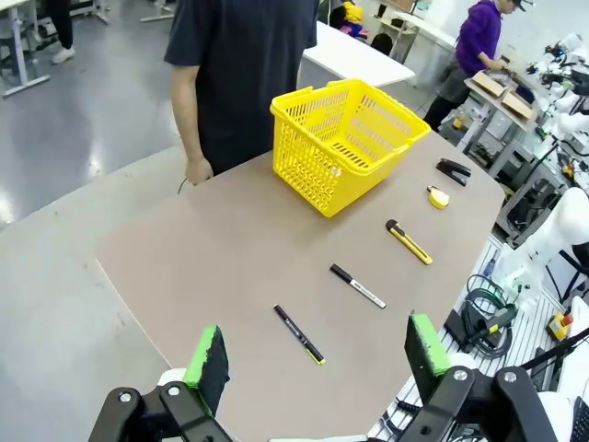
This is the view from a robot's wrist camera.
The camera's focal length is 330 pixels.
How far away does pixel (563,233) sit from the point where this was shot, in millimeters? 779
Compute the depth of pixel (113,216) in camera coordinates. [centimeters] 158.6
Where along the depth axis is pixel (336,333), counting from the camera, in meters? 0.590
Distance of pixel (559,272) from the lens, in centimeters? 204.9
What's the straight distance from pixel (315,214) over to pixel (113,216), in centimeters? 132.5
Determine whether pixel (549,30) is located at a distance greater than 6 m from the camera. no
